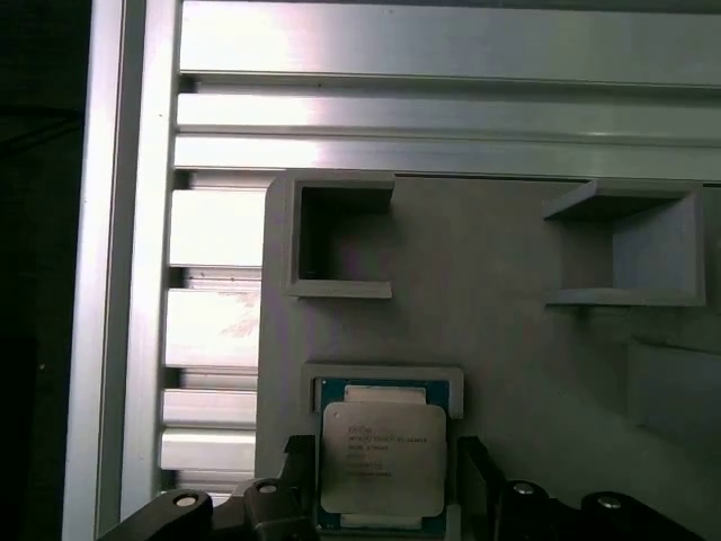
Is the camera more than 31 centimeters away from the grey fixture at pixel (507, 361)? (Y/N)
N.
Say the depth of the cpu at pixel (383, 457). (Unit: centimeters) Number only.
15.3
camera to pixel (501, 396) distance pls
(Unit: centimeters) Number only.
16.9
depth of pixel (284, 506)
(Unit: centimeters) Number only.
10.0
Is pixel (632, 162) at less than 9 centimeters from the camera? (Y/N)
N.
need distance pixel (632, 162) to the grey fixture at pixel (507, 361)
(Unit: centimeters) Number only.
9.7
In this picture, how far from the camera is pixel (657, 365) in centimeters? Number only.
15.7
